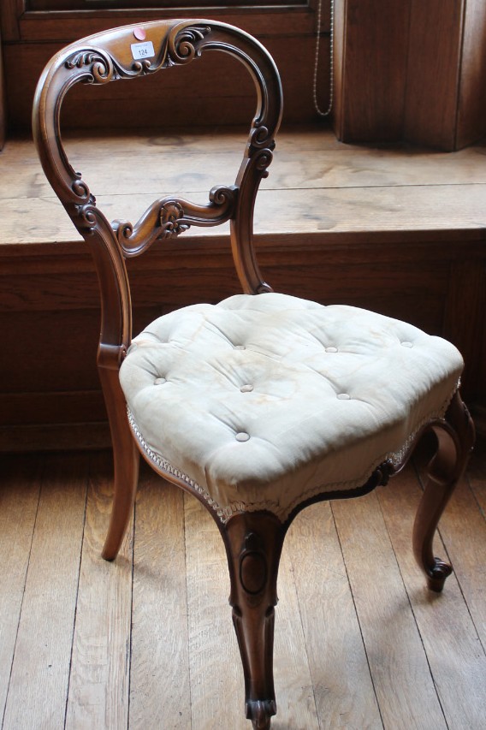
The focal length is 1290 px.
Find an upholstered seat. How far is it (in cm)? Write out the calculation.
Pixel: (281, 396)
Edges: (130, 406), (456, 386)
Size in the image = sqrt((456 - 130)**2 + (406 - 386)**2) = 327 px
Real size ~ 47.3 cm
Distance = focal length * real size / size in the image = 1290 * 47.3 / 327 = 186.6 cm
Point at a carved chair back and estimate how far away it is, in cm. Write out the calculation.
Pixel: (166, 210)
Edges: (115, 365), (168, 20)
Size in the image = sqrt((168 - 115)**2 + (365 - 20)**2) = 349 px
Real size ~ 54.2 cm
Distance = focal length * real size / size in the image = 1290 * 54.2 / 349 = 200.3 cm
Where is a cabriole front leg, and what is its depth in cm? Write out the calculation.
Pixel: (256, 604)
Edges: (252, 513), (259, 729)
Size in the image = sqrt((259 - 252)**2 + (729 - 513)**2) = 216 px
Real size ~ 29.3 cm
Distance = focal length * real size / size in the image = 1290 * 29.3 / 216 = 175.0 cm
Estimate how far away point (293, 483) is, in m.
1.743
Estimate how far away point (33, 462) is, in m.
2.563
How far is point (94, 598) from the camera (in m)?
2.191
